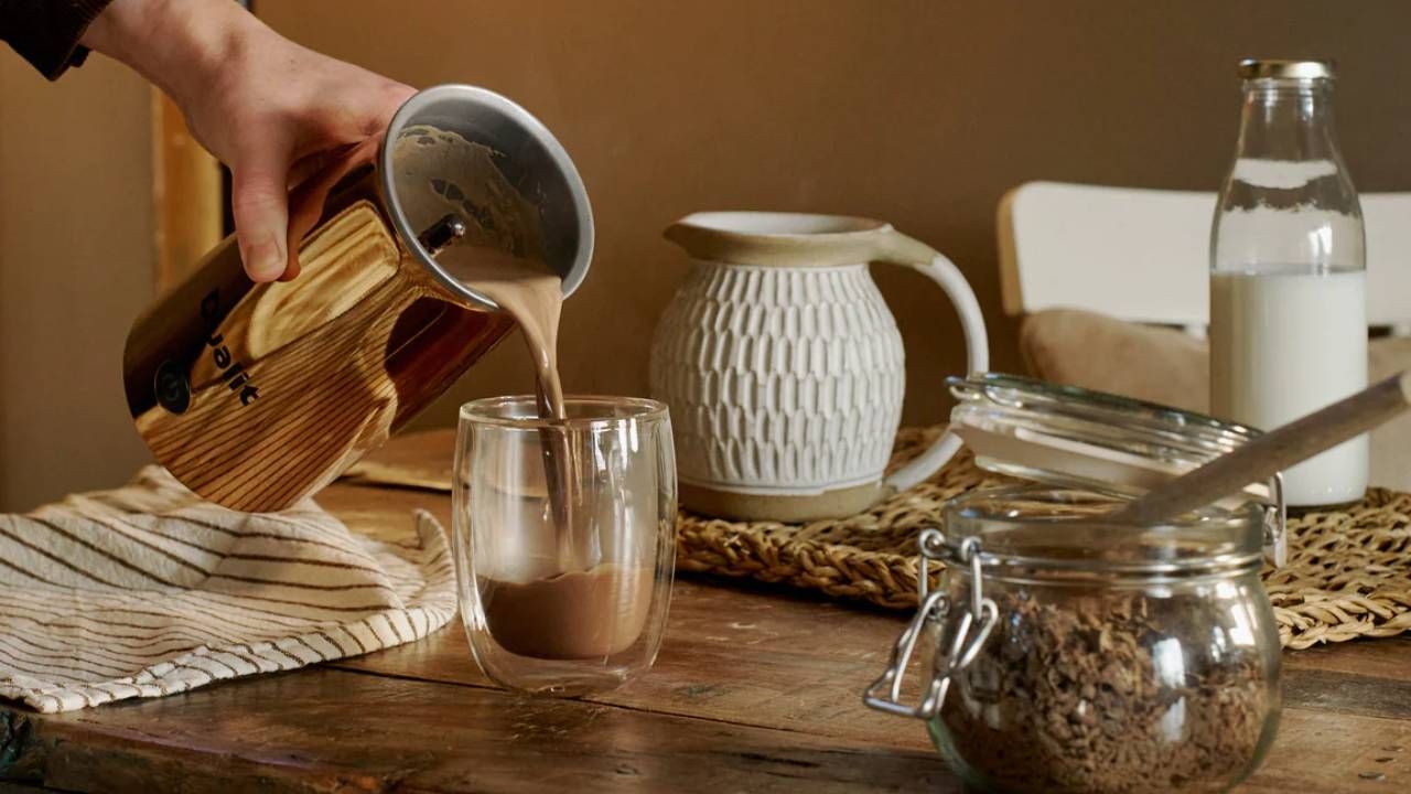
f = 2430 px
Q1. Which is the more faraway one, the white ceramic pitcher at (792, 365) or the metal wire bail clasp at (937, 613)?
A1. The white ceramic pitcher

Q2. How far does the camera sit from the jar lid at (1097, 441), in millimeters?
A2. 796 millimeters

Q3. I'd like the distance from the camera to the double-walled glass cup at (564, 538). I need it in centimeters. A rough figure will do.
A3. 87 centimeters

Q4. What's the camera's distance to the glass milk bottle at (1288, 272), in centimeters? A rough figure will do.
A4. 114 centimeters

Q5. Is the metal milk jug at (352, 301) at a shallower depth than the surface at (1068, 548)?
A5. No

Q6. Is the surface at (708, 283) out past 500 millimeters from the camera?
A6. Yes

